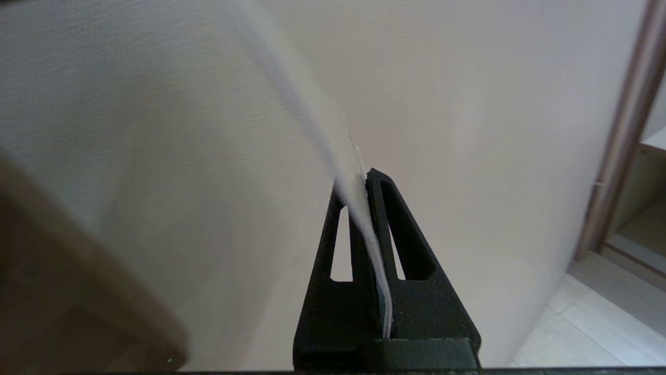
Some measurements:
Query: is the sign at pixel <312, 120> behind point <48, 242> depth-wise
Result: Yes.
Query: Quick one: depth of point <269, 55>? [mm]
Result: 174 millimetres.
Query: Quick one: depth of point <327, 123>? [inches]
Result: 8.5 inches.
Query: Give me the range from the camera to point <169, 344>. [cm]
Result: 17.3 centimetres.
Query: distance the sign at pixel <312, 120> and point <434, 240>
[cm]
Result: 21.0 centimetres.
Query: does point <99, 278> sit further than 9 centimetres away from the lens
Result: Yes.
